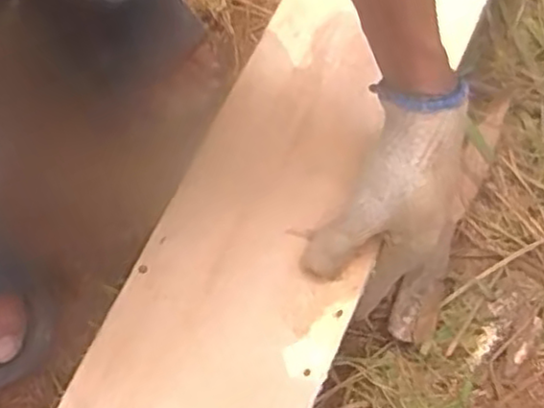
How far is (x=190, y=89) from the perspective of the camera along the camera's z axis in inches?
23.68

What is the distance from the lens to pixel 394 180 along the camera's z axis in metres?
0.429

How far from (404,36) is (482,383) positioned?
27.7cm

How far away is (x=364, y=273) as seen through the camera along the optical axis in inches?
18.26

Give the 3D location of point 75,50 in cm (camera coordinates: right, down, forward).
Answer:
(-16.4, -12.8, 58.4)

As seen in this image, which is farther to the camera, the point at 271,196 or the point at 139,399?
the point at 271,196

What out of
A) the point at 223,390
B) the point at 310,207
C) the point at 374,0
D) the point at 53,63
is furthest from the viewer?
the point at 53,63

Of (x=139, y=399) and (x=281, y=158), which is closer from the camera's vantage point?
(x=139, y=399)

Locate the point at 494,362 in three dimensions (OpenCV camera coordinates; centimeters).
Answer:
(17.7, 12.6, 52.6)

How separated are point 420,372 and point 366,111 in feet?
0.673

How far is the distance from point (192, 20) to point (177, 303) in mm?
283

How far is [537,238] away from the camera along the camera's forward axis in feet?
1.857

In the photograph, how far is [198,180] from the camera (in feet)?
1.620

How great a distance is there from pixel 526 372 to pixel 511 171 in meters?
0.183

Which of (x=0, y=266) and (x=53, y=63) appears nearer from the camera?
(x=0, y=266)

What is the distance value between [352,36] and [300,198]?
0.139 m

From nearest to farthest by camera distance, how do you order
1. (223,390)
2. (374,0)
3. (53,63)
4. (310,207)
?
(374,0), (223,390), (310,207), (53,63)

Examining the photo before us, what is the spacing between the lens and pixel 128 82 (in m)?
0.592

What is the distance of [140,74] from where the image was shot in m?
0.596

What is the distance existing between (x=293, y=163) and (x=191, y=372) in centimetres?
16.7

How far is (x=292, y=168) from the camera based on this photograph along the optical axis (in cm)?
50.0

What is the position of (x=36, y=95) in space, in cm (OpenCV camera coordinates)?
(-19.1, -8.8, 56.7)

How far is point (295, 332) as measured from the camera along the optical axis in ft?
1.469
